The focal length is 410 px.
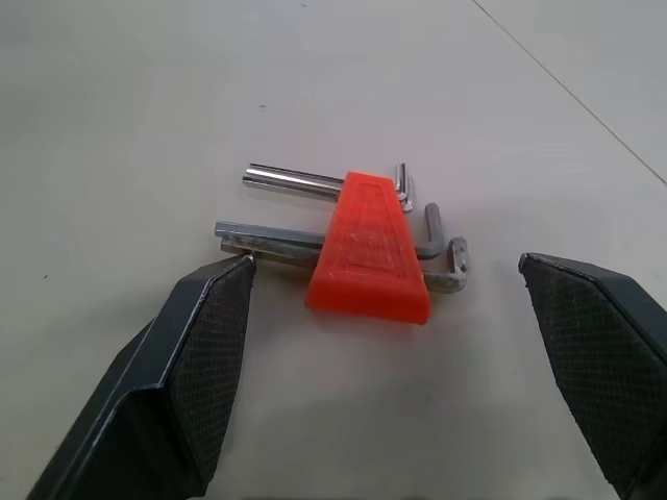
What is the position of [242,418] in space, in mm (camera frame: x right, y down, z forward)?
(-19, 37, 90)

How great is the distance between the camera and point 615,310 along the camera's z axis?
6.7 centimetres

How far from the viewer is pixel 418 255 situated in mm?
121

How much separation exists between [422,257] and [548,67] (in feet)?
0.51

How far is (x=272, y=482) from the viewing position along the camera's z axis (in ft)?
0.27

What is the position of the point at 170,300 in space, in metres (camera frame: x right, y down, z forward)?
(-0.027, 0.009, 0.070)

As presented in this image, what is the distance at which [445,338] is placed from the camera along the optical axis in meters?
0.11

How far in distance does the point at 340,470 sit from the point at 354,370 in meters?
0.02

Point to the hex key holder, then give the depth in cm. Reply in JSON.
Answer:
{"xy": [368, 251], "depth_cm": 10.2}

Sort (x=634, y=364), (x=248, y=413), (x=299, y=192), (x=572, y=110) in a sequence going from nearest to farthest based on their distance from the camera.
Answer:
(x=634, y=364) → (x=248, y=413) → (x=299, y=192) → (x=572, y=110)

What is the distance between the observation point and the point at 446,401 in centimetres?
9.9

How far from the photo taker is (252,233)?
112 mm

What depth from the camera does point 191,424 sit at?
6.3 centimetres

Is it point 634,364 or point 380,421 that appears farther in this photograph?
point 380,421

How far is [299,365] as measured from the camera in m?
0.10

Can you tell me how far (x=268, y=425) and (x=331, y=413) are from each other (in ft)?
0.05

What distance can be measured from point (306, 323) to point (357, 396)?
2.2cm

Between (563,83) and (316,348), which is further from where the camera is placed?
(563,83)
